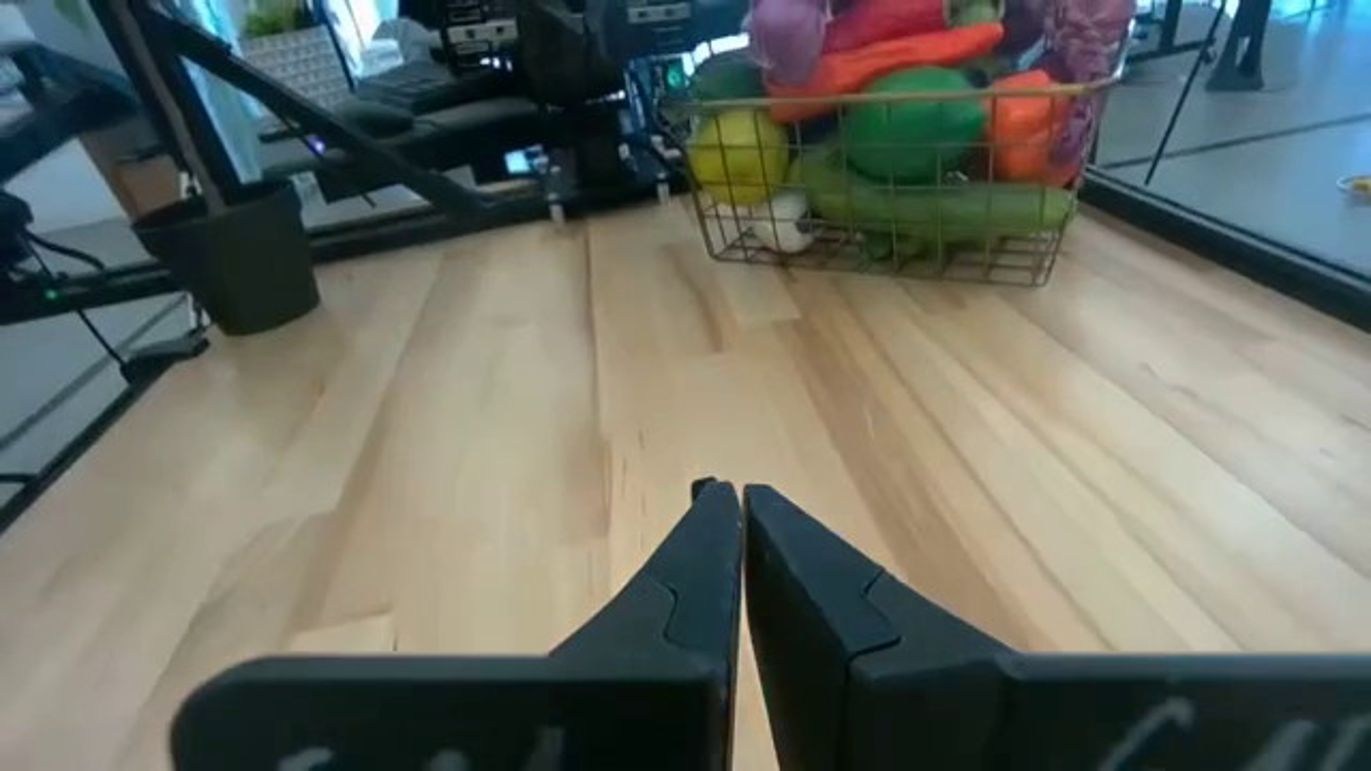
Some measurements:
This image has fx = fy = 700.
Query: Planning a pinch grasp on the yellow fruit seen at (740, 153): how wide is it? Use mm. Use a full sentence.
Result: A gripper closing on the yellow fruit seen at (740, 153) needs an opening of about 69 millimeters.
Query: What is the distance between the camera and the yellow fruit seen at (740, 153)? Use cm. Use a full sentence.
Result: The distance from the camera to the yellow fruit seen at (740, 153) is 47.7 centimeters.
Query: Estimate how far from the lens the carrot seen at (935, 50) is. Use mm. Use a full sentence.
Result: In this image, the depth of the carrot seen at (935, 50) is roughly 425 millimeters.
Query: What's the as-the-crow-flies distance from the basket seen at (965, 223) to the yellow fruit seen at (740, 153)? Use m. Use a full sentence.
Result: The basket seen at (965, 223) and the yellow fruit seen at (740, 153) are 0.156 meters apart.
